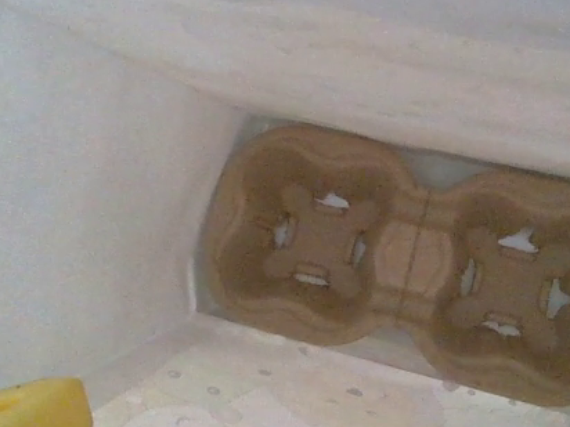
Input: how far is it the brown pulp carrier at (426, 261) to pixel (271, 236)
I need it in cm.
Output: 10.3 centimeters
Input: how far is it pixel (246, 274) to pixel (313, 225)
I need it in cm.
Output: 4.8 centimeters
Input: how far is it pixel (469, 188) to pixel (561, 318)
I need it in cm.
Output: 9.0 centimeters
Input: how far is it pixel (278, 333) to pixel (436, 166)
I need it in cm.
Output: 12.8 centimeters
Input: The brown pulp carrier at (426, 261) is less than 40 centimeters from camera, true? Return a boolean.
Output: true
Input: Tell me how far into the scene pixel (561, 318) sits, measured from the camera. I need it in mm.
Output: 282 millimeters
